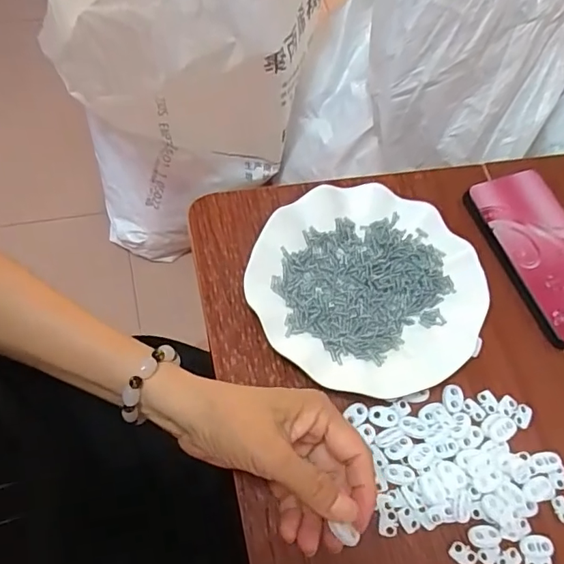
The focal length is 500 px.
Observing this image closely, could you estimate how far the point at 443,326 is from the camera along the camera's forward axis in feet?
1.382

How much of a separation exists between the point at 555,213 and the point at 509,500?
265mm

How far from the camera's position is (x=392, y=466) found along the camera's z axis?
0.364 meters

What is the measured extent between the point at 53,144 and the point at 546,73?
1.416 metres

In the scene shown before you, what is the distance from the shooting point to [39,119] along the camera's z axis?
156.9cm

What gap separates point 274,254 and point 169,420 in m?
0.180

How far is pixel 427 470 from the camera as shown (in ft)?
1.192

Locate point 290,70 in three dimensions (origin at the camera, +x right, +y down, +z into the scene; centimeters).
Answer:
(0.5, -28.1, 74.7)

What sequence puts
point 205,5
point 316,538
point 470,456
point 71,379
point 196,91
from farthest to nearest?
point 196,91 → point 205,5 → point 470,456 → point 71,379 → point 316,538

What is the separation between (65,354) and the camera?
0.309m

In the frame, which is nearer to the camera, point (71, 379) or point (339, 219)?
point (71, 379)

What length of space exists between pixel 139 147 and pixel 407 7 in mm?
434

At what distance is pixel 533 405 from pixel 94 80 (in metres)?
0.547

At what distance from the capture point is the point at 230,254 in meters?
0.434

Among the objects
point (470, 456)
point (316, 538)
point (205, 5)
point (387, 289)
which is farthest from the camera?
point (205, 5)

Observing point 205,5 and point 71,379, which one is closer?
point 71,379

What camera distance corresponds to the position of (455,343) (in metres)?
0.409

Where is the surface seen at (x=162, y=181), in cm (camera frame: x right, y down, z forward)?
(-21.0, -16.7, 88.4)

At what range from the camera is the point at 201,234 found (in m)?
0.440

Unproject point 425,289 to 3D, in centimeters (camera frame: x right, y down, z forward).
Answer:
(11.6, 1.0, 43.6)

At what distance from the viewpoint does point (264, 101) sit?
0.775m

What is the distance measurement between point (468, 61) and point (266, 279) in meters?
0.473

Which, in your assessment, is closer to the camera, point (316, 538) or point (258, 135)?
point (316, 538)
